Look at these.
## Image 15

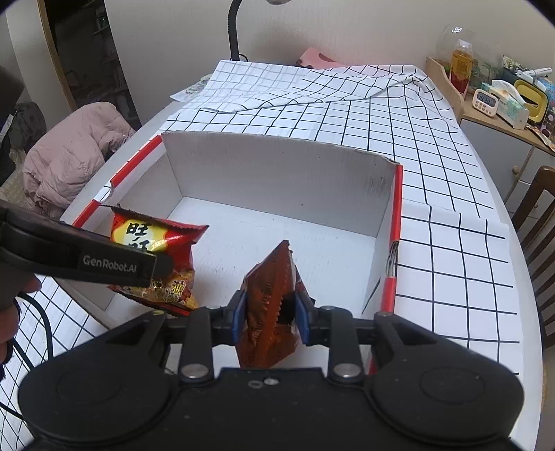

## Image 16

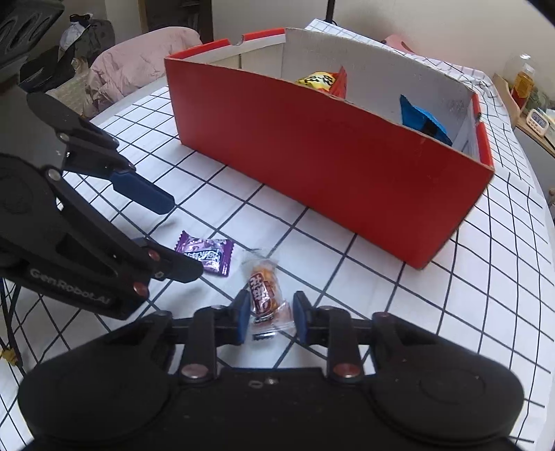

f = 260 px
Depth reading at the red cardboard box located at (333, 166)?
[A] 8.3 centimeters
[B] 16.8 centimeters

[B] 16.8 centimeters

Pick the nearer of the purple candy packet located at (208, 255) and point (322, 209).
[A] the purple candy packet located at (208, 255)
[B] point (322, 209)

[A] the purple candy packet located at (208, 255)

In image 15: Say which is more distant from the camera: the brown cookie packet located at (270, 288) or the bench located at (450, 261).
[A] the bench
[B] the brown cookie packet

[A] the bench

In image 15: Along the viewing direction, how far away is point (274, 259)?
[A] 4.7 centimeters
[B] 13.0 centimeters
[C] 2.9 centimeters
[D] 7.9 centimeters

[B] 13.0 centimeters

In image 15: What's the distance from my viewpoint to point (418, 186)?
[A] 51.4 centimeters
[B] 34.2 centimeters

[B] 34.2 centimeters

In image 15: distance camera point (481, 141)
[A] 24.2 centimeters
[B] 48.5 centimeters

[B] 48.5 centimeters

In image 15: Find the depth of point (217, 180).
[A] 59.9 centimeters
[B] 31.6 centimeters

[B] 31.6 centimeters

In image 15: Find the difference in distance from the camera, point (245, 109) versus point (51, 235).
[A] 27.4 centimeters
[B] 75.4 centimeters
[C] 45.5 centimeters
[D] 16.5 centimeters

[C] 45.5 centimeters

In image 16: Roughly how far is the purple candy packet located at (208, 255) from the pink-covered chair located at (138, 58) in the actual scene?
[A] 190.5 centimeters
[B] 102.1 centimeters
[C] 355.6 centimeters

[B] 102.1 centimeters

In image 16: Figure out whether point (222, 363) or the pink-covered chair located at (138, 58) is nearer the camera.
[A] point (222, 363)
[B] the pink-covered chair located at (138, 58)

[A] point (222, 363)

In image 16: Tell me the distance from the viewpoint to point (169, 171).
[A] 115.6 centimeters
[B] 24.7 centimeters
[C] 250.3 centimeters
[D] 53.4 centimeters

[B] 24.7 centimeters

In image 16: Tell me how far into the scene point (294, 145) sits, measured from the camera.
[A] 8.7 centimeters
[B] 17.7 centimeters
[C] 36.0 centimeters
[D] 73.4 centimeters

[B] 17.7 centimeters

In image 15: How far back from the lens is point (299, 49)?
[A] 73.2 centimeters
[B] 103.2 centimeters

[A] 73.2 centimeters

